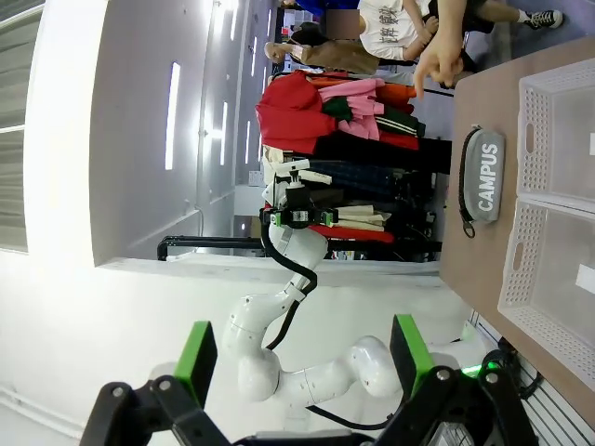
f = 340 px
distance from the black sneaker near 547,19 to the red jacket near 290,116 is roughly 152.6 centimetres
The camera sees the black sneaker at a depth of 111.2 centimetres.
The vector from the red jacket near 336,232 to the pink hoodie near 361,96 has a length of 80.2 centimetres.
